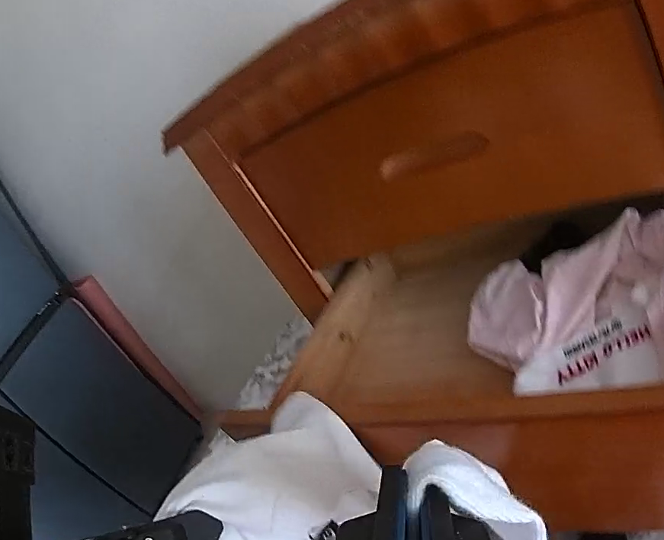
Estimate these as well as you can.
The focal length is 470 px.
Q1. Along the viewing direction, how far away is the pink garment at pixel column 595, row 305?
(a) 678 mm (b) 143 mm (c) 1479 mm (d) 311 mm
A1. (d)

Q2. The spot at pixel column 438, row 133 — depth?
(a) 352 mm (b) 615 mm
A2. (a)

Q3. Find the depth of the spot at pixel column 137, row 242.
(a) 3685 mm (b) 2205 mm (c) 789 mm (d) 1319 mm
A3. (d)

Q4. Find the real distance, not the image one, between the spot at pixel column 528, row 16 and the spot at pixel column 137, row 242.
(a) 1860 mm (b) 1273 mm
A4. (b)

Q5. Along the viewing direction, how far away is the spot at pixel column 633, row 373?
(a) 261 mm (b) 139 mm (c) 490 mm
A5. (a)

